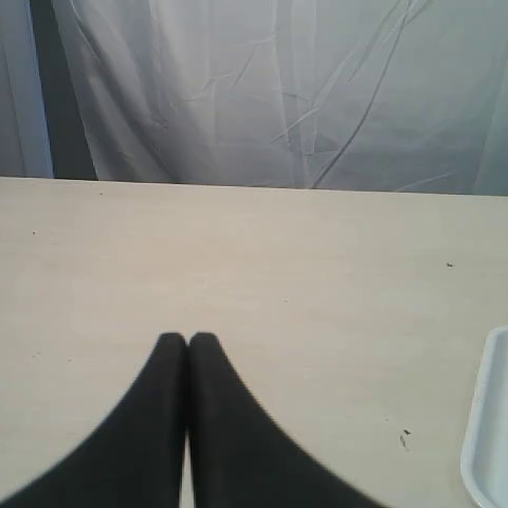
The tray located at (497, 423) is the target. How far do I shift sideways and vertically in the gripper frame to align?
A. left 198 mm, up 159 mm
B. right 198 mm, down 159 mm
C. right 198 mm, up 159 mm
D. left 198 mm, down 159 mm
B. right 198 mm, down 159 mm
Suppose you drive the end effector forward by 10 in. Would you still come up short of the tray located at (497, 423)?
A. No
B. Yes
A. No
